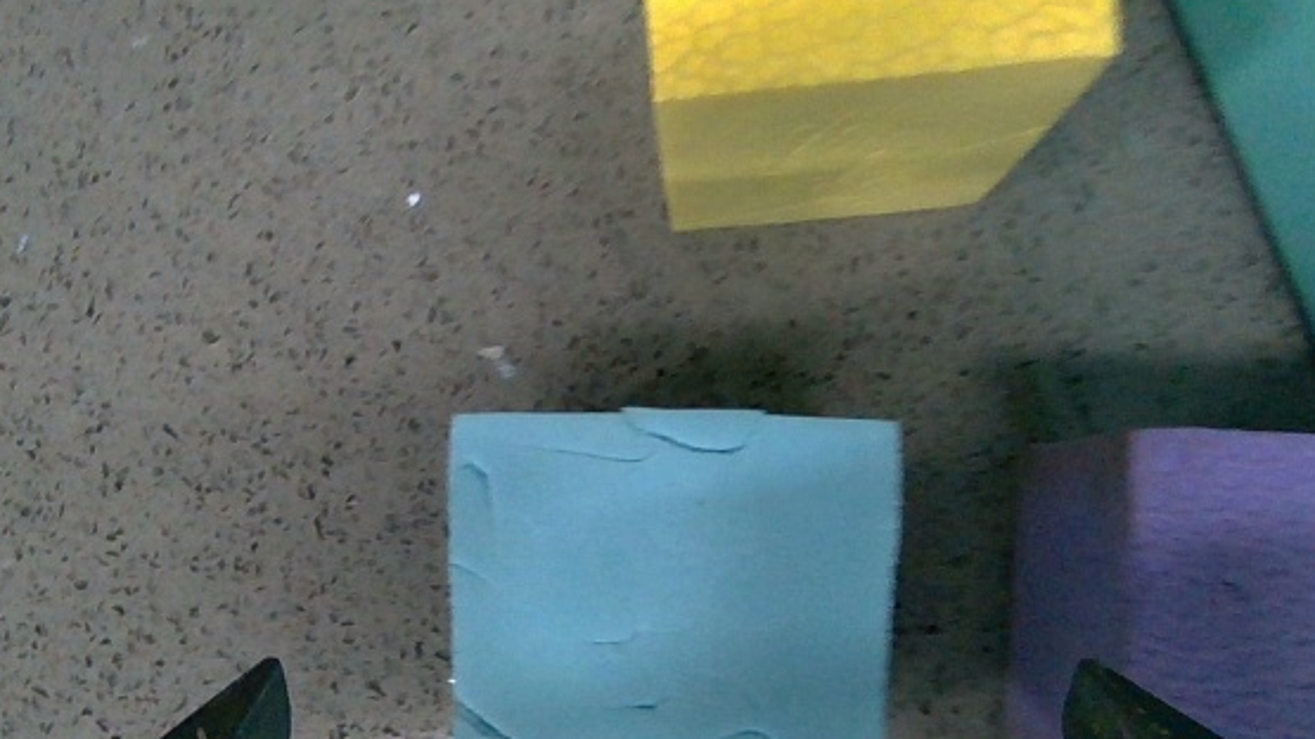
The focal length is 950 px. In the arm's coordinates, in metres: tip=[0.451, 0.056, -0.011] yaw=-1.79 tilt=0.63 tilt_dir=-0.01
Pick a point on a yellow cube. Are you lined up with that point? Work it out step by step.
Yellow cube: pixel (877, 50)
Where the gripper would land, going straight down: (667, 662)
Offset right in the image ≈ 0.026 m
Offset up in the image ≈ 0.076 m
Image right, in the arm's axes = (cos(yaw), sin(yaw)) = (cos(-1.79), sin(-1.79)) = (-0.217, -0.976)
Image up, in the arm's axes = (-sin(yaw), cos(yaw)) = (0.976, -0.217)
Move = offset right × image right + offset up × image up = 0.026 × (-0.217, -0.976) + 0.076 × (0.976, -0.217) = (0.069, -0.042) m
New position = tip + move = (0.451, 0.056) + (0.069, -0.042) = (0.520, 0.014) m
Distance to move = √(0.069² + (-0.042)²) = 0.081 m
Lined up (within 0.02 m)? 0.081 ≥ 0.02, so no
